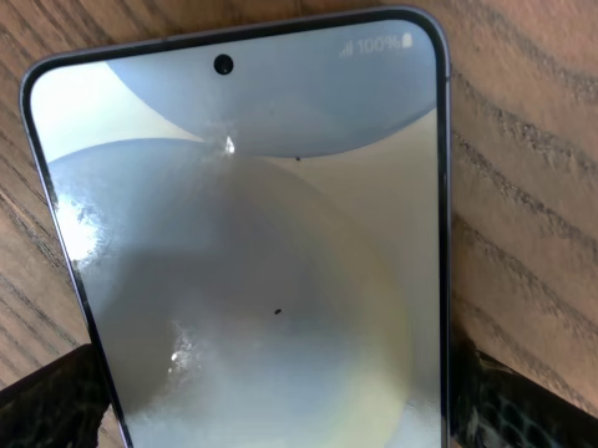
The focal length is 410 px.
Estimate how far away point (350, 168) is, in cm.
7.6
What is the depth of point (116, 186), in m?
0.079
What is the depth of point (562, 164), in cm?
8.4
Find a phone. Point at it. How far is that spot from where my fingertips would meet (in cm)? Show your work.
Where the fingertips would meet: at (281, 367), depth: about 9.5 cm
Phone: at (241, 149), depth: about 7.6 cm
Ahead = object depth - fingertip depth = 7.6 - 9.5 = -1.9 cm
Right of the fingertips: about -0.7 cm
Down from the fingertips: about -4.8 cm
Total distance = sqrt(ahead^2 + right^2 + down^2) = sqrt((-1.9)^2 + (-0.7)^2 + (-4.8)^2) = 5.2 cm
